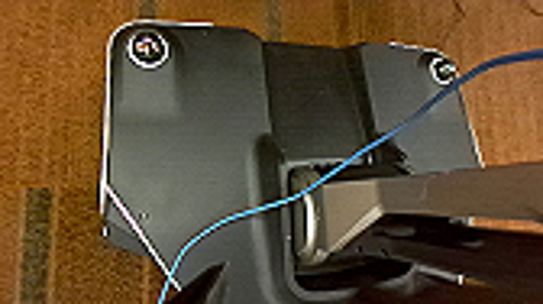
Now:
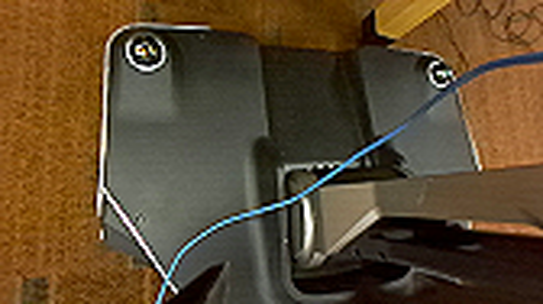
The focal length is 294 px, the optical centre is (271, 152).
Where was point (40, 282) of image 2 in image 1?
[44, 193]
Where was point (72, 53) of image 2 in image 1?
out of view
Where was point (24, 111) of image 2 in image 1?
[27, 31]
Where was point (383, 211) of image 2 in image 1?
on the gripper
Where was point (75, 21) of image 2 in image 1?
out of view
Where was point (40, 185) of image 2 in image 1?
[43, 102]
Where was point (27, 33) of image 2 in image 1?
out of view
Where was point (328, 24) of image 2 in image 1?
out of view
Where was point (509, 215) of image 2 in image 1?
on the gripper
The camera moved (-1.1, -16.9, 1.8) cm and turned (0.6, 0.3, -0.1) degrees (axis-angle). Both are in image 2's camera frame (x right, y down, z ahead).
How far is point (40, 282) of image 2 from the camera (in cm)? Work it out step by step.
Match in image 1: (44, 193)
Lens distortion: small
Corrected for the turn = (44, 193) rotated by (-0.6, -0.3, 0.1) degrees = (41, 196)
Disparity in y = 196 - 282 = -86 px
Pixels from centre = 196 - 152 = 44 px
Depth = (focal length * move down - pixels from centre * move ahead) / disparity = (294 * (-16.9) - 44 * 1.8) / (-86) = (-4968.6 - 79.2) / (-86) = -5047.8 / (-86) = 58.7 cm
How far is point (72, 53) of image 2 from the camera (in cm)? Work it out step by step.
Match in image 1: out of view, so can't triangulate
Depth: about 64.9 cm
